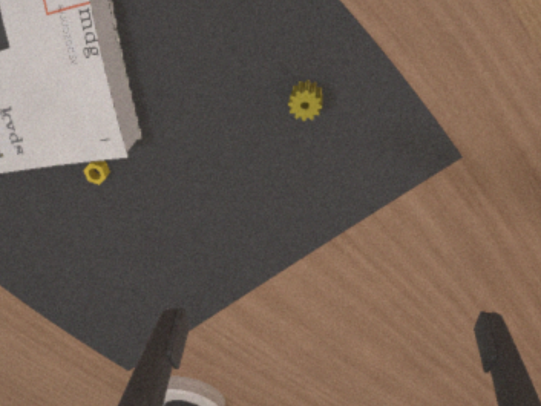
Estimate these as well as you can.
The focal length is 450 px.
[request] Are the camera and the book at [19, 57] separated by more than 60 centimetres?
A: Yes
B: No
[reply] B
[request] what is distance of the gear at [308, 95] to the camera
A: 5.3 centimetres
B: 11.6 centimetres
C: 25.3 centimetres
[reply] C
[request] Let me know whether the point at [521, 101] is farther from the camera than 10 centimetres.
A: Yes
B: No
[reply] A
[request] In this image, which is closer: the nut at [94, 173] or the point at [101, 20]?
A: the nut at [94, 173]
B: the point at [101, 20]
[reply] B
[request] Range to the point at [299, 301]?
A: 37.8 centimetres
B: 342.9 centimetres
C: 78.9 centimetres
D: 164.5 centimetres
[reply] A
